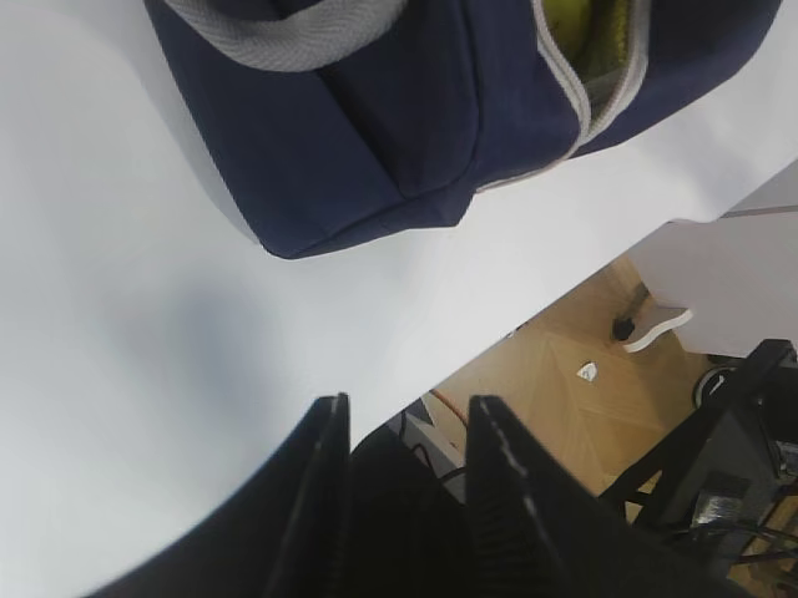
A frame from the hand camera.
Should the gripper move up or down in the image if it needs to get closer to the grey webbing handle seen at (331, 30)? up
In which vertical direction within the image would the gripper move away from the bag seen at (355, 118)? down
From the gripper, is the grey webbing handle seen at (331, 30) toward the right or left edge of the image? left
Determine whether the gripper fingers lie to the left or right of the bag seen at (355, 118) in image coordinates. right
